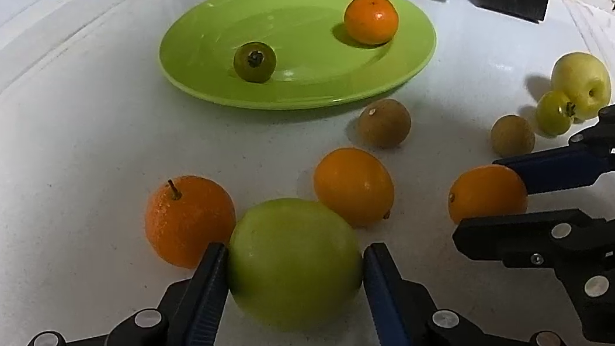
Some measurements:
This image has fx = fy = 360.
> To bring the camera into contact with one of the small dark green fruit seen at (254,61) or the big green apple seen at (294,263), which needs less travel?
The big green apple
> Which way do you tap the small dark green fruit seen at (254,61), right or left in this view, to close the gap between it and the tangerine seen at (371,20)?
Right
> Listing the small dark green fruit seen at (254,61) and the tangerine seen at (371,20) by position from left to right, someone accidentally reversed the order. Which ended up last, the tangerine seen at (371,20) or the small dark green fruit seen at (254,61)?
The small dark green fruit
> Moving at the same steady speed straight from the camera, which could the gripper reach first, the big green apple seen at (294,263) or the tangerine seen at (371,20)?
The big green apple
